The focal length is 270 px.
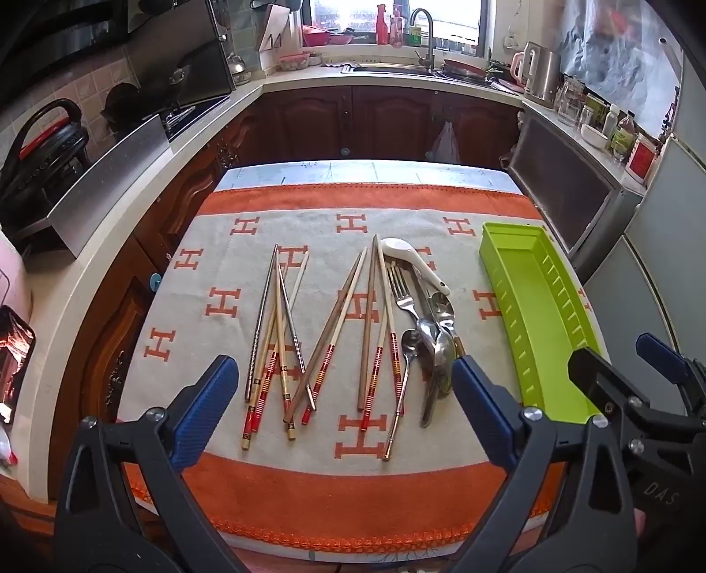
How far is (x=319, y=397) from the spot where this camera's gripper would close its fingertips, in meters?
0.155

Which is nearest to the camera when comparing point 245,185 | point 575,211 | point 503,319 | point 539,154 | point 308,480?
point 308,480

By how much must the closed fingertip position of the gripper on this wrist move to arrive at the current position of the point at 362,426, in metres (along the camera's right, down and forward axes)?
(0.016, 0.110, 0.103)

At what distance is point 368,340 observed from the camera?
29.0 cm

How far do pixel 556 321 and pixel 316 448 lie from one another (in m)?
0.340

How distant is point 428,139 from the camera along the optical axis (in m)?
1.007

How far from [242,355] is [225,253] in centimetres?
17.5

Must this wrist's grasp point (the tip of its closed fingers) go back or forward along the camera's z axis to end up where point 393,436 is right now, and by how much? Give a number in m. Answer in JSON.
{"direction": "forward", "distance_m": 0.095}

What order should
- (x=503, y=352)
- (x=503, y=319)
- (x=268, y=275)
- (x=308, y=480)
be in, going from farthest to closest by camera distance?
(x=268, y=275), (x=503, y=319), (x=503, y=352), (x=308, y=480)

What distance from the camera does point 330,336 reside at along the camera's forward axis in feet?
0.981

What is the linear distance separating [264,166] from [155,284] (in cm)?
34.4

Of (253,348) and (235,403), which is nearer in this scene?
(235,403)

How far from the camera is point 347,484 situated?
0.648ft

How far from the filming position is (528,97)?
814 mm

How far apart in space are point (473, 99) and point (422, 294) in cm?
99.2

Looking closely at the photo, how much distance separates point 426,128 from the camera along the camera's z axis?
38.09 inches

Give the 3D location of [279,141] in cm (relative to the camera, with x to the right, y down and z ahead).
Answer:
(-28.1, -58.0, 103.3)

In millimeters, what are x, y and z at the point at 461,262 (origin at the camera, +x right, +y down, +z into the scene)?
(164, -21, 361)

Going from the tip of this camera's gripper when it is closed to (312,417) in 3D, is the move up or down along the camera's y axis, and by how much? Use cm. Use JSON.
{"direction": "down", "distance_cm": 10.4}

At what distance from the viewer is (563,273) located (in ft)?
0.954

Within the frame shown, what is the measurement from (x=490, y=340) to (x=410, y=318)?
0.104m

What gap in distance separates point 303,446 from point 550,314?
13.75 inches

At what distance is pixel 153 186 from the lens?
389mm

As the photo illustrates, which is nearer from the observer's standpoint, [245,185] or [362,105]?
[245,185]

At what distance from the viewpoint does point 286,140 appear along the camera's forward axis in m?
1.033

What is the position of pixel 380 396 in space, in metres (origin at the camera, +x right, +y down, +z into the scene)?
(0.035, 0.121, 0.254)

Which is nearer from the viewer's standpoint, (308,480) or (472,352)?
(308,480)
